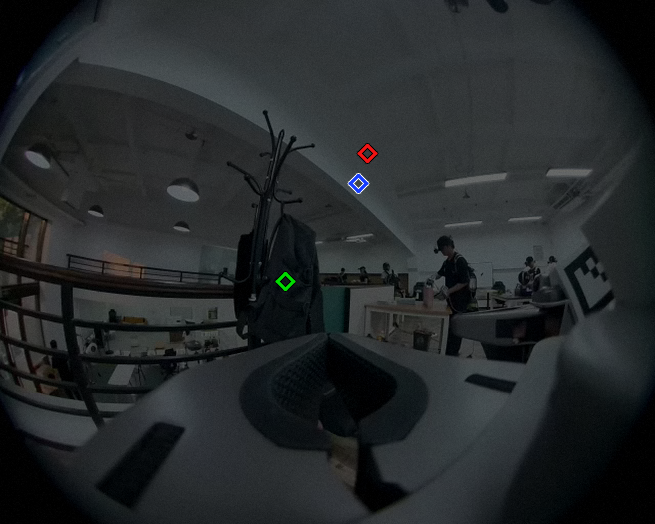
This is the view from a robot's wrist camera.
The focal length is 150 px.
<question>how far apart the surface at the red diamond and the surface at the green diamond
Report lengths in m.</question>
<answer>about 2.94 m</answer>
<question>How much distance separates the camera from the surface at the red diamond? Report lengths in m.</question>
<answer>about 2.40 m</answer>
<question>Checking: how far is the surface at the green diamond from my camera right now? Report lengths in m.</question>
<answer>about 0.40 m</answer>
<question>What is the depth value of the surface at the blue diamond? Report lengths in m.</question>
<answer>about 2.02 m</answer>
